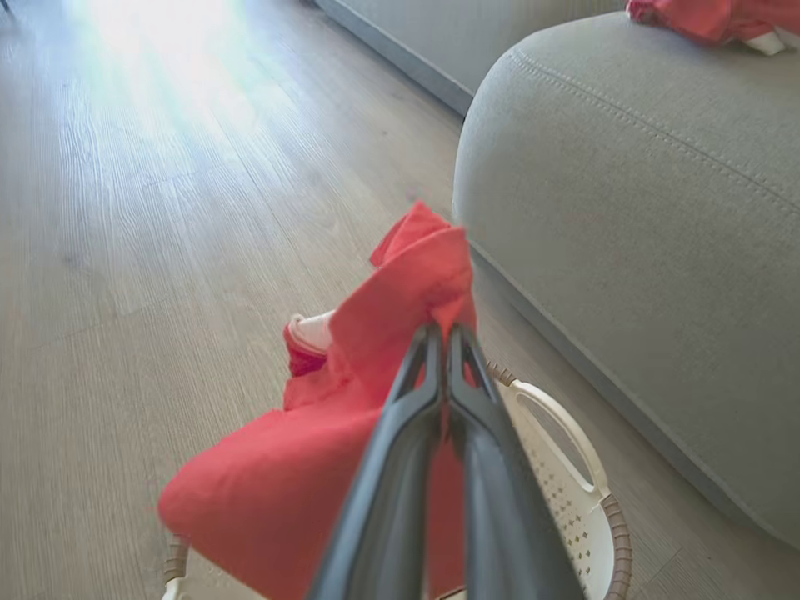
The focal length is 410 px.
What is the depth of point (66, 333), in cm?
54.3
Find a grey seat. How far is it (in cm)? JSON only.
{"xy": [718, 251], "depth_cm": 29.6}
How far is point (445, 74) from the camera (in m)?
0.880
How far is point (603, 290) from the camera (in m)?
0.387
